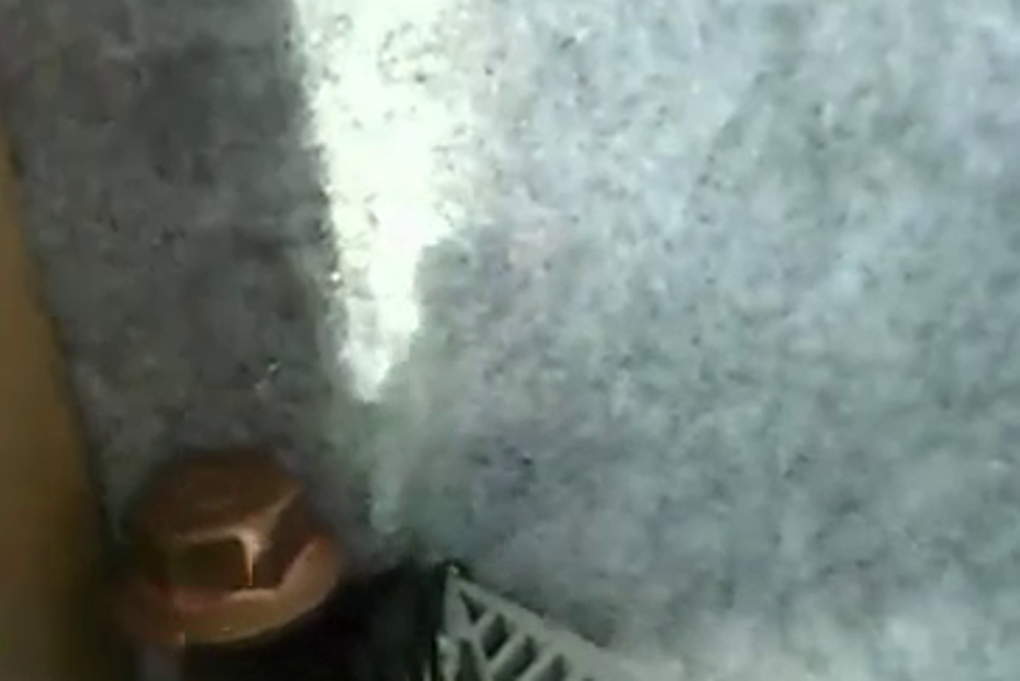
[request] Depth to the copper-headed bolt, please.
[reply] 10.0 centimeters.
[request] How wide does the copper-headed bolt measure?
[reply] 1.8 centimeters.
